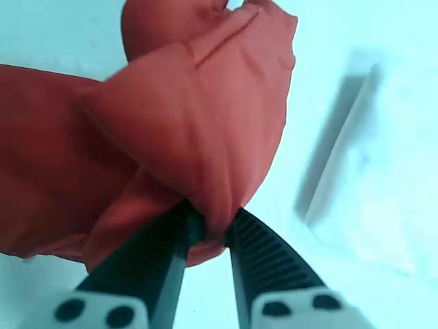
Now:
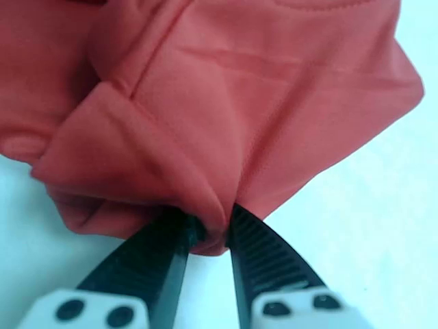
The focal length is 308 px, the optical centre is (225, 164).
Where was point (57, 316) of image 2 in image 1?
on the gripper
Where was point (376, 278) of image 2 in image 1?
[200, 305]
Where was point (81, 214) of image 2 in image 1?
hidden
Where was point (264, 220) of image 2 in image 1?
hidden
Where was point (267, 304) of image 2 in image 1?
on the gripper
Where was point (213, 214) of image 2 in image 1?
moved
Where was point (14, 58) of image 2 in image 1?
out of view
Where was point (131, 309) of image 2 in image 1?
on the gripper
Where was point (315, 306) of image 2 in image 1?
on the gripper
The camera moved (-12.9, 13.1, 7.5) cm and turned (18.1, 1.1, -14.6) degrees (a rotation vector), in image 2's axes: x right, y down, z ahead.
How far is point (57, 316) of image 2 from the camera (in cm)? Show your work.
Match in image 1: it moves with the camera, so can't triangulate
Depth ≈ 6.9 cm
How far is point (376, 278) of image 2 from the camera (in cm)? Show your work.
Match in image 1: (200, 305)
Lens distortion: small
Corrected for the turn = (200, 305) rotated by (-18.1, -1.1, 14.6) degrees = (130, 432)
Parallax in x = 130 - 376 = -246 px
Pixels from centre = 130 - 225 = -95 px
Depth = (focal length × move right - pixels from centre × move ahead) / parallax = (308 × (-12.9) - (-95) × 7.5) / (-246) = (-3973.2 - (-712.5)) / (-246) = -3260.7 / (-246) = 13.3 cm
